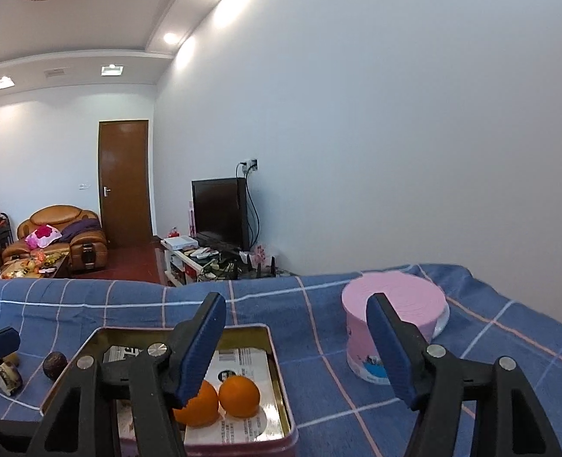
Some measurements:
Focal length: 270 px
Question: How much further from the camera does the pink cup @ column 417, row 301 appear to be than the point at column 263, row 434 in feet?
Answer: ~0.2ft

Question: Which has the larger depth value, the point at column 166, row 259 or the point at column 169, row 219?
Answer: the point at column 169, row 219

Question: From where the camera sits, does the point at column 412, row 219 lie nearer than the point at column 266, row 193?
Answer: yes

